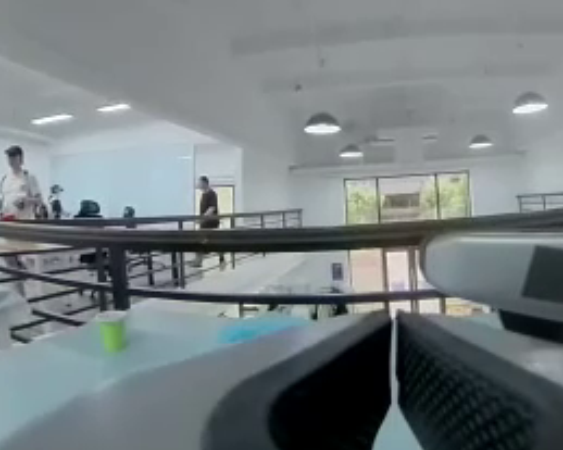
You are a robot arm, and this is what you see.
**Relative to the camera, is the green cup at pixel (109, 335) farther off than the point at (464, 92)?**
No

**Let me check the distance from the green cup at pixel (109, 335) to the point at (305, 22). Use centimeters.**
471.8 cm or so.

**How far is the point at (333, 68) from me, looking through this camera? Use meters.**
Around 5.429 m.

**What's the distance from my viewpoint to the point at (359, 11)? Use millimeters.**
It's roughly 3877 mm from the lens.

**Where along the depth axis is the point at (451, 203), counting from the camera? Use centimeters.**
Maybe 593.9 cm.

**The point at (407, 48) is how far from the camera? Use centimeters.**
The depth is 448.1 cm.

